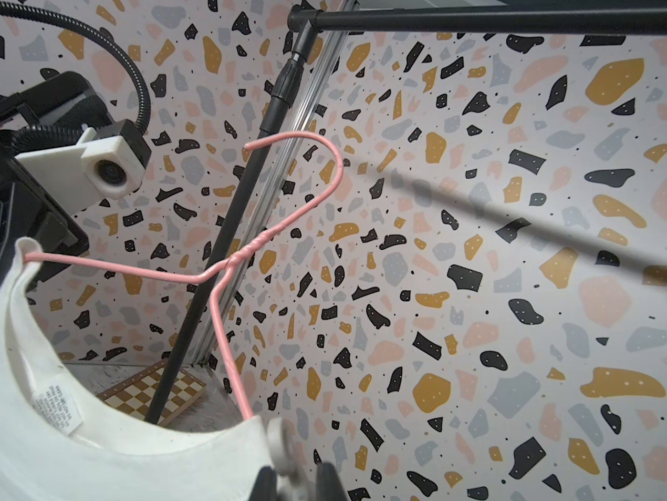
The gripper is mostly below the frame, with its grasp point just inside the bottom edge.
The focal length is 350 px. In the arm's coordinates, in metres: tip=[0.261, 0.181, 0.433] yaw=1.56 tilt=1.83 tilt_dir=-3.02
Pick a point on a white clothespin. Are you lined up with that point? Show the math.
White clothespin: pixel (281, 443)
Spot straight below the gripper: (299, 483)
Offset right in the picture ≈ -0.009 m
Offset up in the picture ≈ 0.004 m
Picture right, in the arm's axes = (cos(yaw), sin(yaw)) = (cos(1.56), sin(1.56)) = (0.011, 1.000)
Picture up, in the arm's axes = (-sin(yaw), cos(yaw)) = (-1.000, 0.011)
Move = offset right · picture right + offset up · picture up = -0.009 · (0.011, 1.000) + 0.004 · (-1.000, 0.011) = (-0.004, -0.009) m
Goal = tip + move = (0.261, 0.181) + (-0.004, -0.009) = (0.257, 0.172) m
Length of the move = √((-0.004)² + (-0.009)²) = 0.010 m
Lined up (within 0.02 m)? 0.010 < 0.02, so yes
